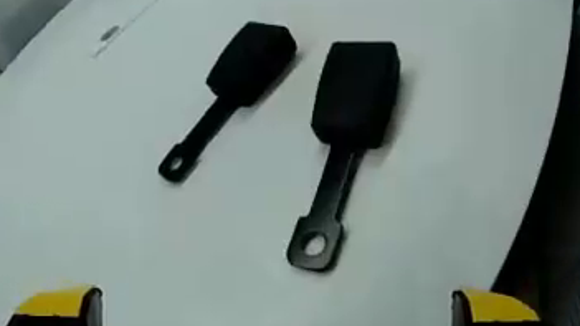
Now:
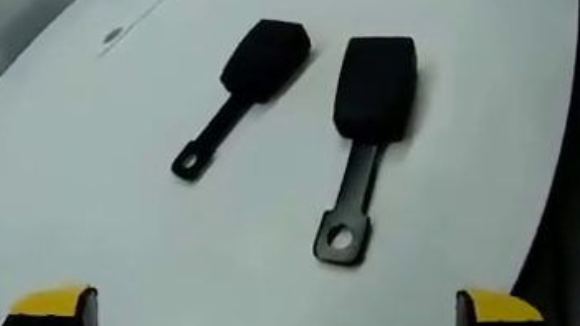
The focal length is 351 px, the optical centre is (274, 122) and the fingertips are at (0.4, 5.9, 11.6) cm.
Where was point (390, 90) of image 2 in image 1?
[368, 97]
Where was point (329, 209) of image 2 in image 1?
[304, 215]
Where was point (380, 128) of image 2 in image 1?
[357, 135]
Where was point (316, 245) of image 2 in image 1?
[289, 252]
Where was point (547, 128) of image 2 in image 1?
[532, 130]
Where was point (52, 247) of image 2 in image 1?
[47, 243]
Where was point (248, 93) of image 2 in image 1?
[234, 96]
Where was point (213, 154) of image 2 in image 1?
[198, 157]
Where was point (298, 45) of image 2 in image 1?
[283, 48]
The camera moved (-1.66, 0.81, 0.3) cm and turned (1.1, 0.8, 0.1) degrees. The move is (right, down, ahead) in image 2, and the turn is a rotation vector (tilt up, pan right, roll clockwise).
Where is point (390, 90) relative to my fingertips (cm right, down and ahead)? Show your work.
Same point in image 1: (368, 97)
Lens distortion: too large to triangulate
Estimated depth ~ 20.7 cm
Right of the camera ~ 7.1 cm
Down from the camera ~ -2.0 cm
Offset = (right, down, depth) - fingertips = (7.1, -2.0, 20.7) - (0.4, 5.9, 11.6) = (6.7, -7.9, 9.1) cm
Would closing now pinch that exact spot? no
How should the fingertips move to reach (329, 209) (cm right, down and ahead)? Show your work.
Same point in image 1: (304, 215)
Lens distortion: small
Without the rotation = (304, 215) rotated by (-1.1, -0.8, -0.1) degrees = (299, 222)
Parallax in x = 299 - 329 = -30 px
Pixels from centre = 299 - 274 = 25 px
Depth = (focal length * move right - pixels from centre * move ahead) / parallax = (351 * (-1.66) - 25 * 0.3) / (-30) = (-582.66 - 7.5) / (-30) = -590.16 / (-30) = 19.7 cm
Right of the camera ~ 3.2 cm
Down from the camera ~ 5.0 cm
Offset = (right, down, depth) - fingertips = (3.2, 5.0, 19.7) - (0.4, 5.9, 11.6) = (2.8, -0.9, 8.1) cm
Would closing now pinch that exact spot? no
